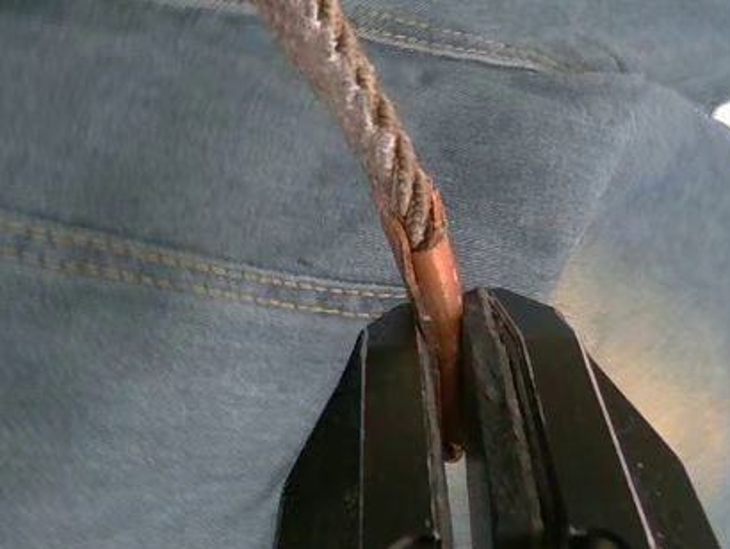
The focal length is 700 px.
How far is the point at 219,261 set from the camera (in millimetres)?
188

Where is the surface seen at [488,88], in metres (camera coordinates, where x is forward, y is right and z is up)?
(0.243, 0.044, 0.066)

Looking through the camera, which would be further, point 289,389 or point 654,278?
point 654,278

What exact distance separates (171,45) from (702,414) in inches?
10.09

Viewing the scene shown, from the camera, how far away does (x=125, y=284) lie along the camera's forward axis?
0.176 meters

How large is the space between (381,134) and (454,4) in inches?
7.02

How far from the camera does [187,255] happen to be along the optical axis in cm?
18.3

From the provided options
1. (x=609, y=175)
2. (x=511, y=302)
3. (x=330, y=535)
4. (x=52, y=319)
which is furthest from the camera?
(x=609, y=175)

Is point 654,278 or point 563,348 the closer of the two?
point 563,348

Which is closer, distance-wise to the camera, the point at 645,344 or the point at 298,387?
the point at 298,387

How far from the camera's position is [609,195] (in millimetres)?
263

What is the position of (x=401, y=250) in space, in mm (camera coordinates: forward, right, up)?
(90, 5, 3)

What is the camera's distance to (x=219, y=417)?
0.186m

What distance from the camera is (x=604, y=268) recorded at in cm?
26.5

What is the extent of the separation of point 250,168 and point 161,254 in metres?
0.033

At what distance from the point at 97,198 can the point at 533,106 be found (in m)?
0.151

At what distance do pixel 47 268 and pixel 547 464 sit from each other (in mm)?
140

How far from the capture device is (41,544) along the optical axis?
167 millimetres

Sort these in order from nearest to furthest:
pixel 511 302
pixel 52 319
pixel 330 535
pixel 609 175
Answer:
pixel 330 535 → pixel 511 302 → pixel 52 319 → pixel 609 175

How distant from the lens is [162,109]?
0.182 m

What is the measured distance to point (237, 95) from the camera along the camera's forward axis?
190 millimetres

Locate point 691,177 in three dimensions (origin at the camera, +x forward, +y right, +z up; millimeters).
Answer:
(302, 146, 43)
